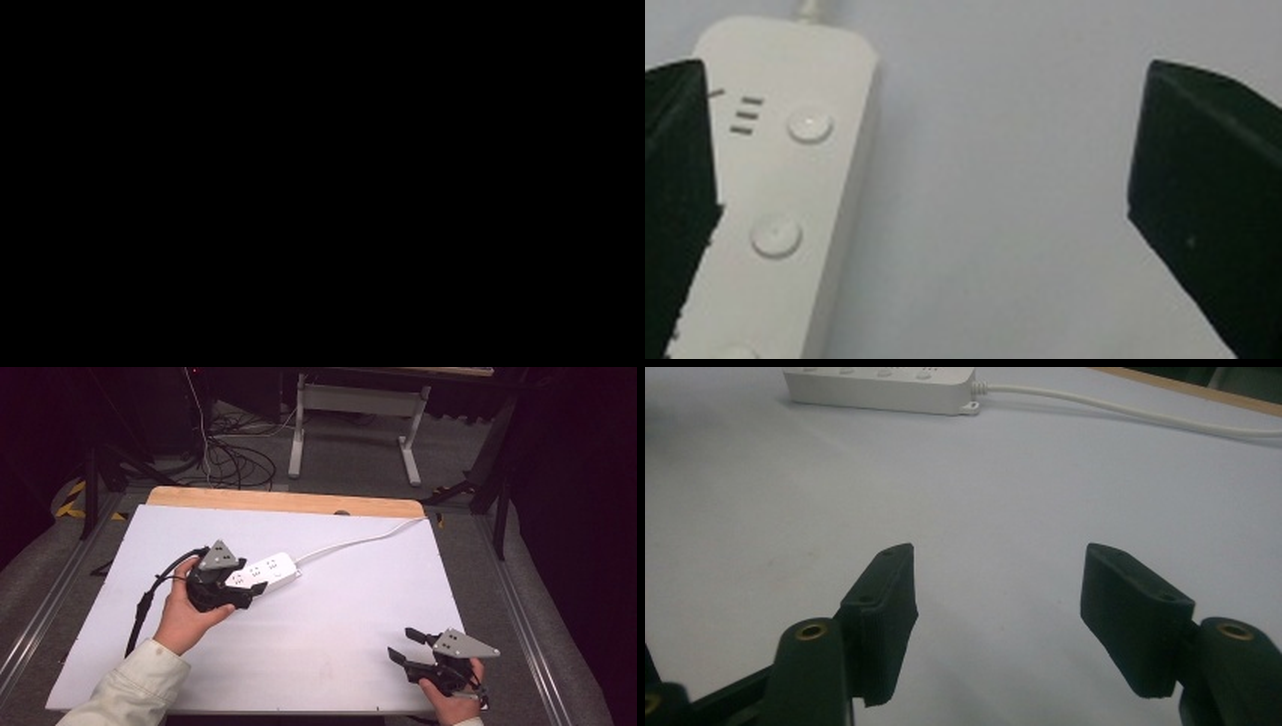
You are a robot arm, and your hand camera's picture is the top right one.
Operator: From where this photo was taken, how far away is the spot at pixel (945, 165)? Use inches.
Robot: 10.4 in
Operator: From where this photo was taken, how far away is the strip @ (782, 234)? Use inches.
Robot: 8.1 in
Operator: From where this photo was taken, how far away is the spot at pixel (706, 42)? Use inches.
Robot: 9.7 in
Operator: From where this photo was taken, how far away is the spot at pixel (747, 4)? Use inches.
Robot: 11.8 in
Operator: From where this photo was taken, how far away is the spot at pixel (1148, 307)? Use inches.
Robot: 9.5 in
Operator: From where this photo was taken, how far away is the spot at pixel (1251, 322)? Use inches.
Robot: 3.5 in
